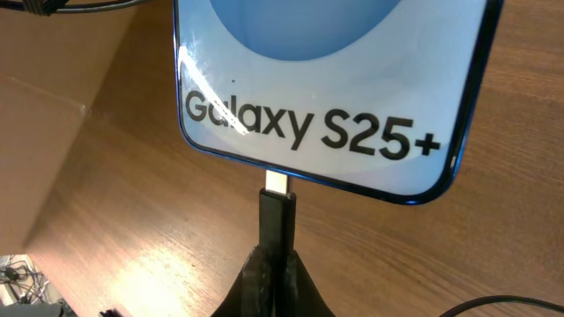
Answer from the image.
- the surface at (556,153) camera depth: 33.0 cm.
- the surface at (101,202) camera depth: 63.2 cm.
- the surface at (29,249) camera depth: 70.6 cm.
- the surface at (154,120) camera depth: 62.3 cm.
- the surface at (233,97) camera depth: 6.4 cm.
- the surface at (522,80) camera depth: 36.1 cm.
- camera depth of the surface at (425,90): 4.5 cm.
